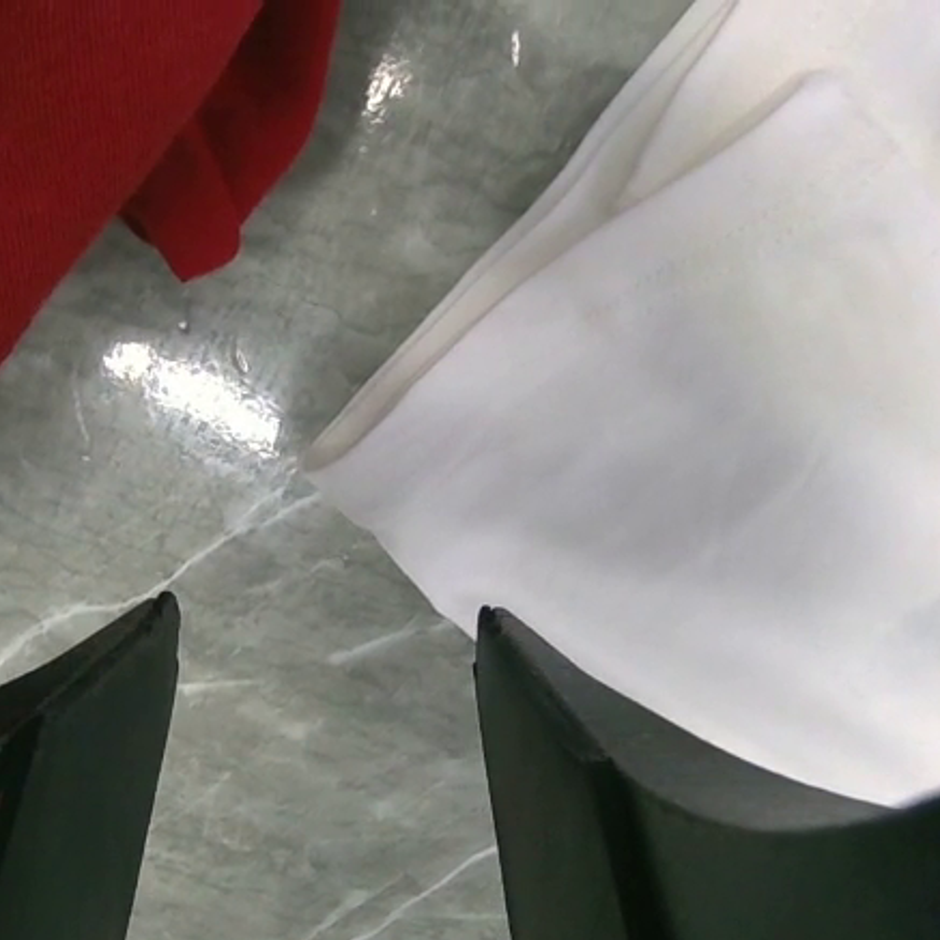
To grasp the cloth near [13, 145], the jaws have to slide left.
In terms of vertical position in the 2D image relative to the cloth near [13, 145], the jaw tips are further down.
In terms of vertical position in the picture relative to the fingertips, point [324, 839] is further down.
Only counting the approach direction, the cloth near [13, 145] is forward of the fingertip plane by 1 centimeter.
